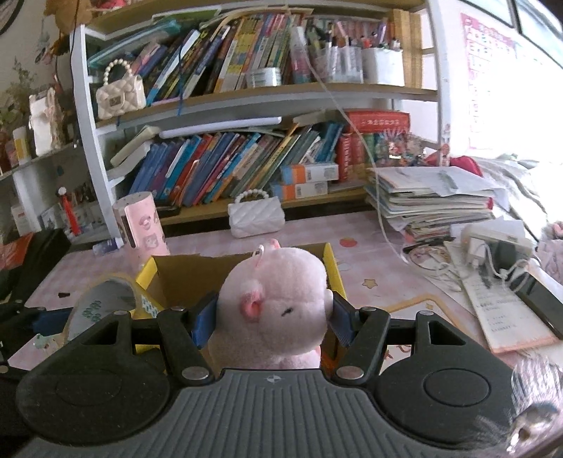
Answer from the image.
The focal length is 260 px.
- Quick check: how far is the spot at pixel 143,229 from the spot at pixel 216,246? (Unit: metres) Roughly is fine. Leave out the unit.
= 0.19
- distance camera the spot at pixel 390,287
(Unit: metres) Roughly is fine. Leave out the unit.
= 0.40
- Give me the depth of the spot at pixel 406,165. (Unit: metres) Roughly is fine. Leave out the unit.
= 0.68
